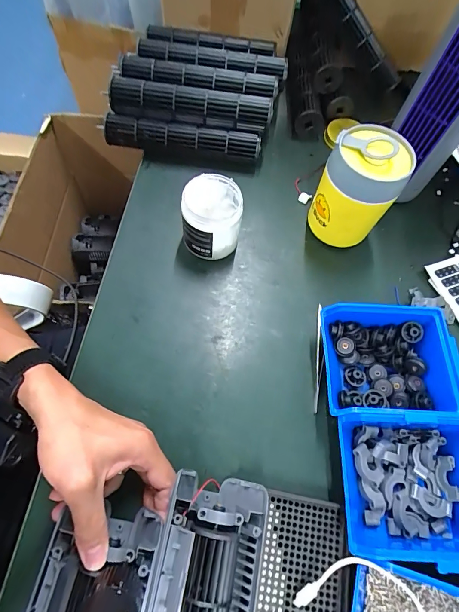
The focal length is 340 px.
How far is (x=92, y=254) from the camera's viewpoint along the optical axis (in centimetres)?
108.9

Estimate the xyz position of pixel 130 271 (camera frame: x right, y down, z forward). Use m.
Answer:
(-0.130, -0.045, 0.451)

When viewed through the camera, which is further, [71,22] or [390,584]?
[71,22]

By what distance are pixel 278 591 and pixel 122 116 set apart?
60.0 cm

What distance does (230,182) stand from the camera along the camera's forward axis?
0.426m

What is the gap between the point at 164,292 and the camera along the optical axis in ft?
1.457

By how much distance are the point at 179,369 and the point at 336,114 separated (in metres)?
0.521

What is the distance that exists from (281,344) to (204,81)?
0.398 meters

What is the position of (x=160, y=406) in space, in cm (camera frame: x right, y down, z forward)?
(-7.6, 11.0, 37.6)

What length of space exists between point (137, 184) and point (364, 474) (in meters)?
0.483

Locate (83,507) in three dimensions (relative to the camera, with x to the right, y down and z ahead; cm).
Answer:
(-11.1, 15.3, 26.1)

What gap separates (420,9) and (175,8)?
16.47 inches

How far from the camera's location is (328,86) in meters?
0.601

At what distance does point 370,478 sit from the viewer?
0.342 metres

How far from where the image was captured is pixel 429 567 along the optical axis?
0.915 ft

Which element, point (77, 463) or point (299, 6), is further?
point (299, 6)

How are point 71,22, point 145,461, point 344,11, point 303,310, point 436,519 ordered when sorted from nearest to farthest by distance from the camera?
point 145,461 < point 436,519 < point 303,310 < point 344,11 < point 71,22

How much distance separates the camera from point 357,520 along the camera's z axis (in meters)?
0.344

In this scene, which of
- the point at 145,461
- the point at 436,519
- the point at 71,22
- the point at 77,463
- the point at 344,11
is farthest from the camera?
the point at 71,22

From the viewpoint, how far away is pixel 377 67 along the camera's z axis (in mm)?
601

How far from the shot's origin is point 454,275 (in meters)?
0.482

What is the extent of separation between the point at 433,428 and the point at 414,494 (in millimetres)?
69
